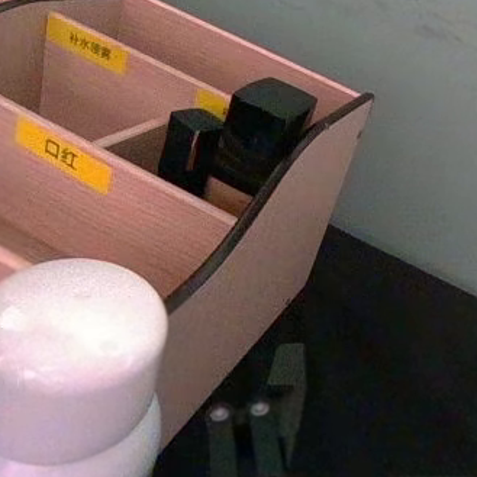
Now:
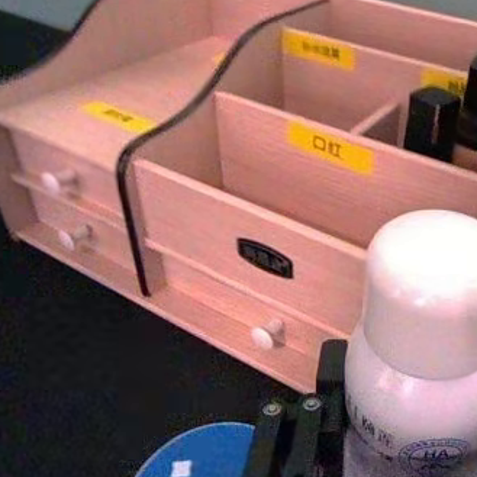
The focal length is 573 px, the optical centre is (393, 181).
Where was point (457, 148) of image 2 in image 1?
[211, 179]
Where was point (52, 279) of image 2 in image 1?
out of view
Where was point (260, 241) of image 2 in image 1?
out of view
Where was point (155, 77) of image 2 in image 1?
out of view
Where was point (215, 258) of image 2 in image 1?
out of view
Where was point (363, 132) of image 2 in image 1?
[112, 144]
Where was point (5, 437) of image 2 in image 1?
out of view
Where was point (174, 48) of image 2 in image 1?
out of view
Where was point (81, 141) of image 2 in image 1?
out of view
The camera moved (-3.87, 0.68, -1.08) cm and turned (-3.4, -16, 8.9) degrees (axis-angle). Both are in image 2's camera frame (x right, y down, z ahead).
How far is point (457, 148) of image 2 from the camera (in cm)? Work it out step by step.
Same point in image 1: (211, 179)
Lens distortion: small
Without the rotation = (211, 179) rotated by (3.4, 16, -8.9) degrees = (375, 161)
Parallax in x = 375 − 457 = -82 px
Pixels from centre = 375 − 393 = -18 px
Depth = (focal length × move right − pixels from centre × move ahead) ÷ parallax = (573 × (-3.87) − (-18) × (-1.08)) ÷ (-82) = (-2217.51 − 19.44) ÷ (-82) = -2236.95 ÷ (-82) = 27.3 cm
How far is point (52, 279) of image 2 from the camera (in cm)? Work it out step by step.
Same point in image 1: out of view, so can't triangulate
Estimated depth ≈ 32.3 cm
